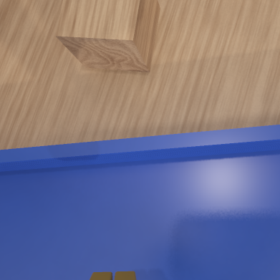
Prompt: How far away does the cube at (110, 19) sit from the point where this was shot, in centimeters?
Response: Roughly 14.2 cm

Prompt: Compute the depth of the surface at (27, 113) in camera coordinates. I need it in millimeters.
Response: Roughly 180 mm

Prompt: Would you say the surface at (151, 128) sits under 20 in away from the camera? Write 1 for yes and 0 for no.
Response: 1

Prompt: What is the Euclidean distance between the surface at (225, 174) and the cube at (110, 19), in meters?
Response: Roughly 0.078 m

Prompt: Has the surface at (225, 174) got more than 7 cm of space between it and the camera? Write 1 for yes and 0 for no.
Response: 1

